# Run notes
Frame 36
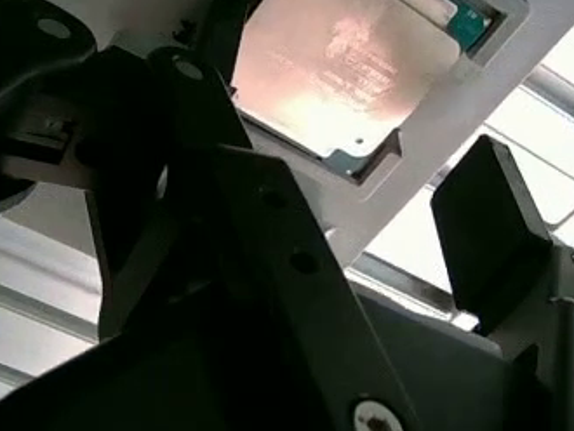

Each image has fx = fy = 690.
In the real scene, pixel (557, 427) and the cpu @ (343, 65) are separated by 9.4 cm, point to point.
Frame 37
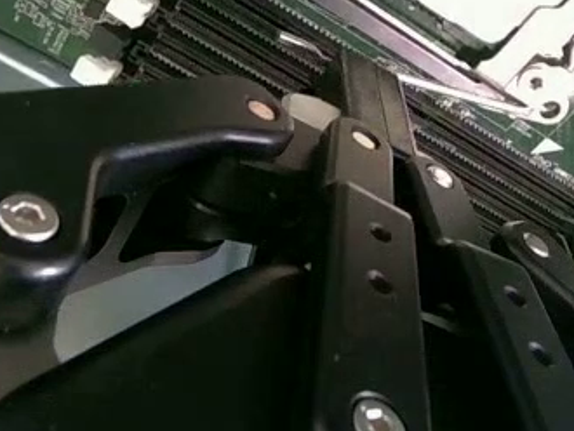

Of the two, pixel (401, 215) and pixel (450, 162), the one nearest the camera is pixel (401, 215).
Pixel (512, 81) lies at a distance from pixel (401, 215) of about 8.8 cm.
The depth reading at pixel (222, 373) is 7.2 cm.
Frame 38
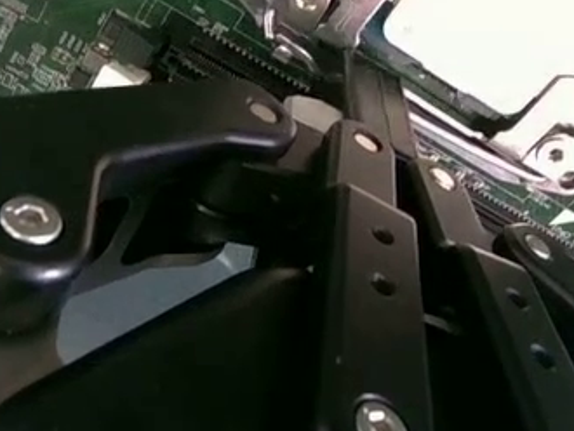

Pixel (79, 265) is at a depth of 7.3 cm.
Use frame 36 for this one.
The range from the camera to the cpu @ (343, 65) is 15.0 cm.
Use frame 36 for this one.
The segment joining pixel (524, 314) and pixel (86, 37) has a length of 8.1 cm.
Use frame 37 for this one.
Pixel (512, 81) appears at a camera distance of 17.0 cm.
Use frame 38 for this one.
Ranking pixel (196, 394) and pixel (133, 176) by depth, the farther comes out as pixel (133, 176).
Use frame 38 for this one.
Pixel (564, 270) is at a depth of 11.2 cm.
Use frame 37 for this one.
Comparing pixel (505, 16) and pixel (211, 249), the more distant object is pixel (505, 16).
